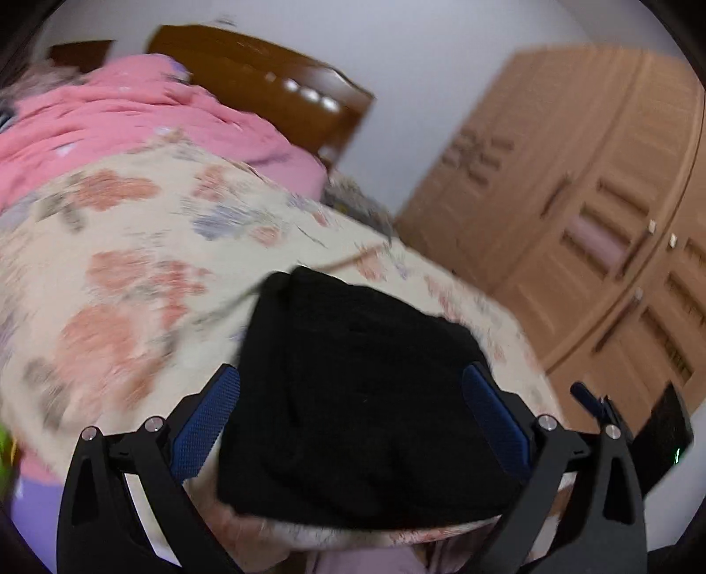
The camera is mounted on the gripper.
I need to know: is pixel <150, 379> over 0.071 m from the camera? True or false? true
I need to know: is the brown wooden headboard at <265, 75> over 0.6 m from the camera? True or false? true
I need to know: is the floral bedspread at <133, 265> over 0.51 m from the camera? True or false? false
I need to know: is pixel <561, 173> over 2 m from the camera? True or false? false
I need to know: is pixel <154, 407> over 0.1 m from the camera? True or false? true
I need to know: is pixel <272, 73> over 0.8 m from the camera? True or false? true
